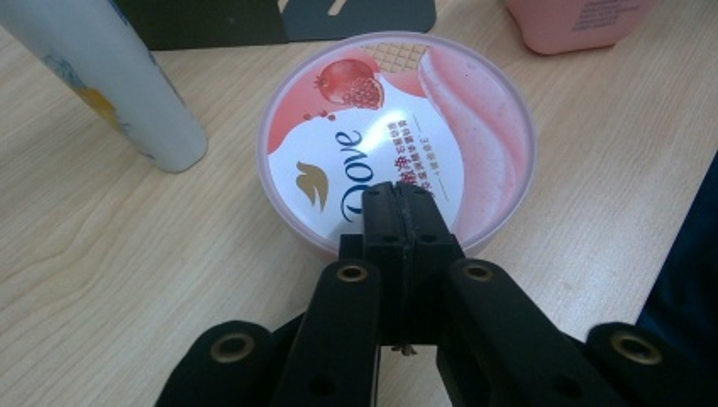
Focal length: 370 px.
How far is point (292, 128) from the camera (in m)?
0.118
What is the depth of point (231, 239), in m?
0.191
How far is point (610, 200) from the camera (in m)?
0.188
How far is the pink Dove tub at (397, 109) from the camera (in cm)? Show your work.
True span ≈ 8.3 cm
Edges: (258, 144), (535, 144)
Apparent span = 535 - 258 = 277 px
Distance from the camera = focal length × true span / apparent span = 370 × 8.3 / 277 = 11.1 cm
